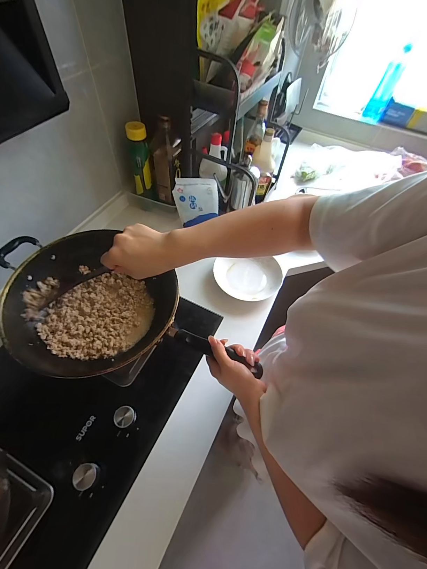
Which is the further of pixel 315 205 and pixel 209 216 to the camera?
pixel 209 216

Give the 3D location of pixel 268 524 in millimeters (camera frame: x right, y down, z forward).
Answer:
(252, 1104, 1052)

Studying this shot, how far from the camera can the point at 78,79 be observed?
59.8 cm

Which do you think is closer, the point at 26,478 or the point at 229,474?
the point at 26,478

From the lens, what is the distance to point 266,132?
767 mm

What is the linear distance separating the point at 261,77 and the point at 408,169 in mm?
793

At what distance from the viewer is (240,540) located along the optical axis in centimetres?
98.9

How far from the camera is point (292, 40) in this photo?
0.847 metres

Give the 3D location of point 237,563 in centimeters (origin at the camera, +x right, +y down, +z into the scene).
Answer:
(10.0, 115.7, 93.4)

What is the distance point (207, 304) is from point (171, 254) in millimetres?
317

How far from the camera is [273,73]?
71.9 cm

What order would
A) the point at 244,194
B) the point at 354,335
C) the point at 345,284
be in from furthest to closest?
the point at 244,194 > the point at 345,284 > the point at 354,335

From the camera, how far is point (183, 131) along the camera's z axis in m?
0.706

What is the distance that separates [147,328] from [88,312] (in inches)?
5.29

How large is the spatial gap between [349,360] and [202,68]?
2.167 ft

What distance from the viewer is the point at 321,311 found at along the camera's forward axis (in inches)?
11.95

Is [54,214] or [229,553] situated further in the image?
[229,553]

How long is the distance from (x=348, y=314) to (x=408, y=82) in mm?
1242

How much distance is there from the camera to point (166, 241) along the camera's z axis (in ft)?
1.138

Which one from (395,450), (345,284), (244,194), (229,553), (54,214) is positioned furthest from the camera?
(229,553)

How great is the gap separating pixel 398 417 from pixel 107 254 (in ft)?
1.234

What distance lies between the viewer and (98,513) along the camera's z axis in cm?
60.4

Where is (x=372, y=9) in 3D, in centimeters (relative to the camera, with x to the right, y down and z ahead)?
(47.5, -82.2, 80.6)
